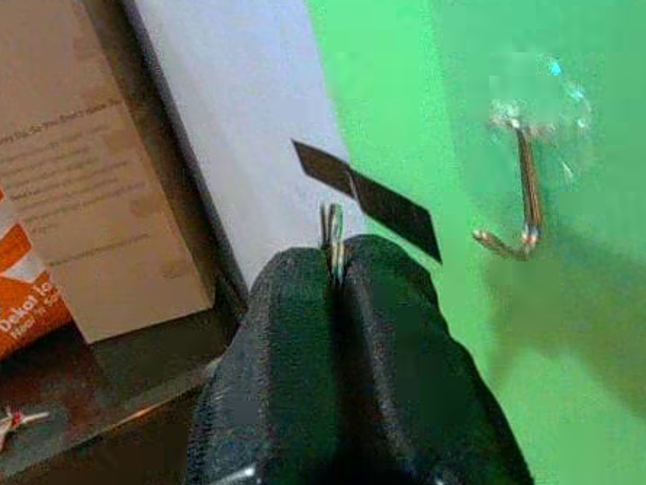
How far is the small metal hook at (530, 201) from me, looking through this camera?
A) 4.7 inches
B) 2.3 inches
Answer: A) 4.7 inches
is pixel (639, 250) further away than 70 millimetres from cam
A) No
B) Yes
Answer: B) Yes
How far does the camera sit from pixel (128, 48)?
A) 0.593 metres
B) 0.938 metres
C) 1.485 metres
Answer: A) 0.593 metres
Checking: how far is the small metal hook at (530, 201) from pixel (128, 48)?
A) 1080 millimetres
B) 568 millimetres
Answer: B) 568 millimetres
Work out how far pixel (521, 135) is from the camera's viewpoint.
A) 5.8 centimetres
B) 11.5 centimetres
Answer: B) 11.5 centimetres
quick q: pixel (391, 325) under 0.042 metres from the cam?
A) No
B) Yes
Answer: A) No
